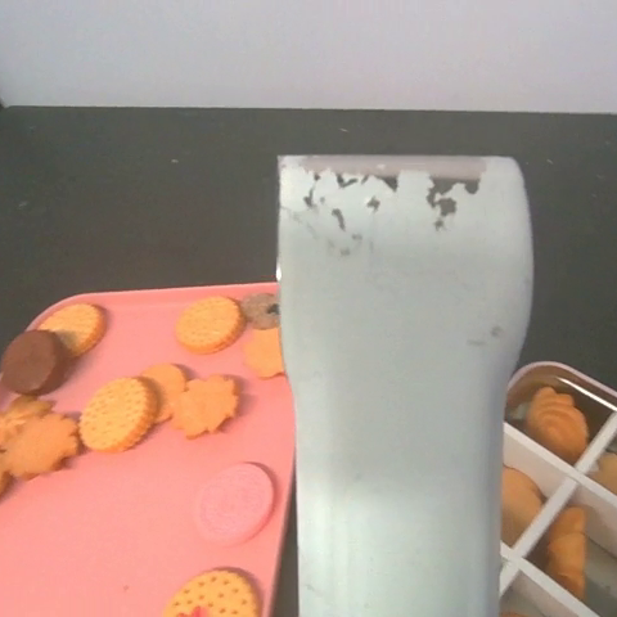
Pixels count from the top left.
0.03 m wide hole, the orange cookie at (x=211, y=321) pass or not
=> no
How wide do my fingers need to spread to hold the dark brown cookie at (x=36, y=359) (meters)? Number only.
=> 0.044
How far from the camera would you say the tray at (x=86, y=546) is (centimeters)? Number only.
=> 29.4
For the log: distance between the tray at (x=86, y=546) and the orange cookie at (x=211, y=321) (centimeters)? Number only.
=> 15.2
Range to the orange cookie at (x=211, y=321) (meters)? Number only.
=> 0.381
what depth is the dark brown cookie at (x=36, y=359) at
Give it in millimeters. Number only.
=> 361
